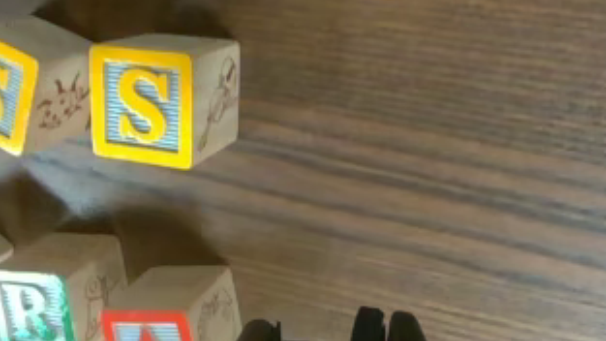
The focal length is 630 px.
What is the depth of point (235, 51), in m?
0.180
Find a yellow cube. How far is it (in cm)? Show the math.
Location: (16, 62)
Edges: (16, 20), (16, 154)
Span in the image = 154 - 20 = 134 px
True span ~ 4.0 cm
Distance = focal length * true span / span in the image = 630 * 4.0 / 134 = 18.8 cm
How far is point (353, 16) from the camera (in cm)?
17.2
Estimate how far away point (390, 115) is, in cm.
17.5
